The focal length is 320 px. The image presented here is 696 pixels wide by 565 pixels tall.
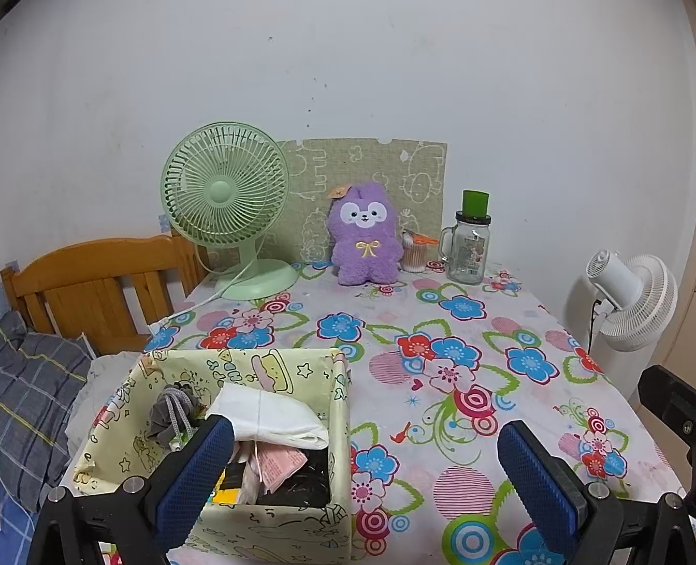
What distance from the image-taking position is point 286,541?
14.1 cm

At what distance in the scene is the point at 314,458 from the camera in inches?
9.07

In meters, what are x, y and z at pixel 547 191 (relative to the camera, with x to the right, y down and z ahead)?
(0.508, -0.256, 0.687)

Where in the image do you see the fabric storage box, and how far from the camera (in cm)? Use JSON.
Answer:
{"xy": [236, 524], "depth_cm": 13.0}

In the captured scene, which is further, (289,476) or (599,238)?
(599,238)

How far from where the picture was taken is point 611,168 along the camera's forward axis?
25.34 inches

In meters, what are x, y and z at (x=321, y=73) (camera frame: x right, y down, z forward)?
(-0.062, -0.463, 0.588)

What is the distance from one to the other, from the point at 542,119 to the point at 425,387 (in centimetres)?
71.8

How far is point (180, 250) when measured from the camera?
0.685m

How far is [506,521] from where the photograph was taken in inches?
7.38

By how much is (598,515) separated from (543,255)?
868 millimetres

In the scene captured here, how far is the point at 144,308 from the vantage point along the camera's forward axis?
0.758 m

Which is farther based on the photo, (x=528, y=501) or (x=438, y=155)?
(x=438, y=155)

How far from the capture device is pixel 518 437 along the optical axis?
87 millimetres

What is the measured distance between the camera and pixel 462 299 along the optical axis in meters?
0.563

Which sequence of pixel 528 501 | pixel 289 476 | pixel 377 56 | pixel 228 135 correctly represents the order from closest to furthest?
pixel 528 501
pixel 289 476
pixel 228 135
pixel 377 56

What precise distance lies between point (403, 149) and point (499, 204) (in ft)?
0.889

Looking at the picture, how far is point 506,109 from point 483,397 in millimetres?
658
